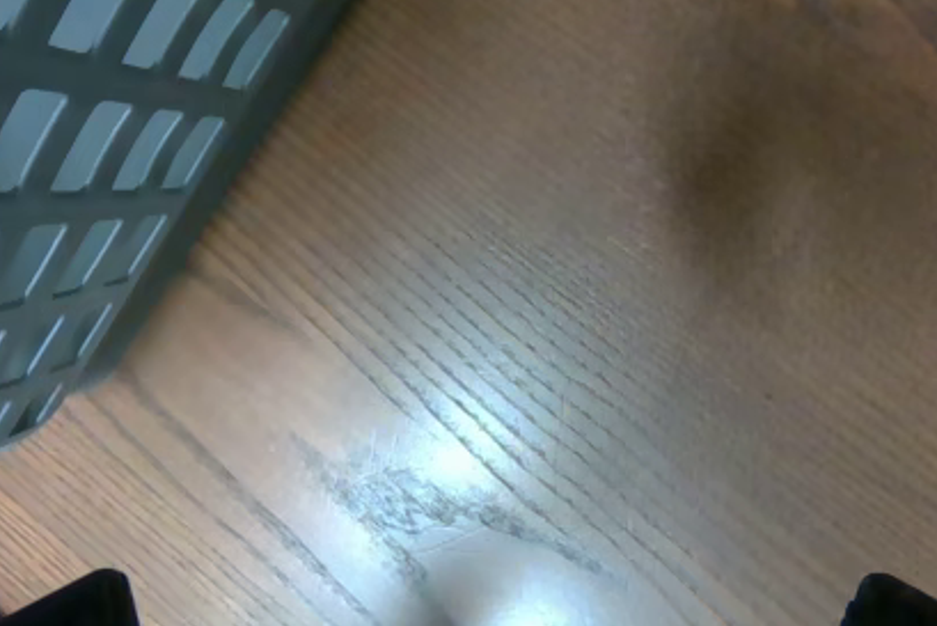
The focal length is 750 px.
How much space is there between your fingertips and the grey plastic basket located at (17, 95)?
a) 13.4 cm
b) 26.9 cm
a
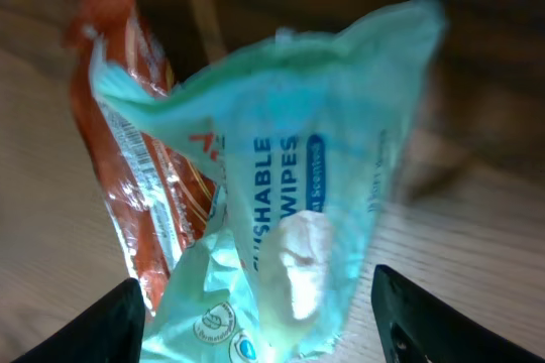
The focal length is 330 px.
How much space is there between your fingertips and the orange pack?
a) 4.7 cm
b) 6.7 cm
a
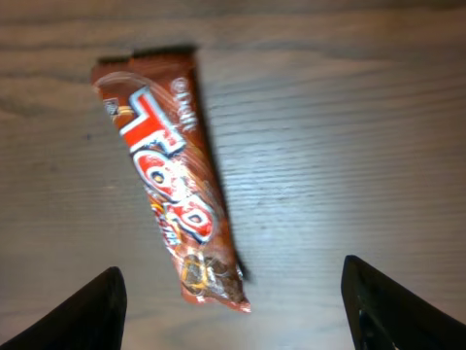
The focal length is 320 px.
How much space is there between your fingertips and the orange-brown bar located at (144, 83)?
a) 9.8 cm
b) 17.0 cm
a
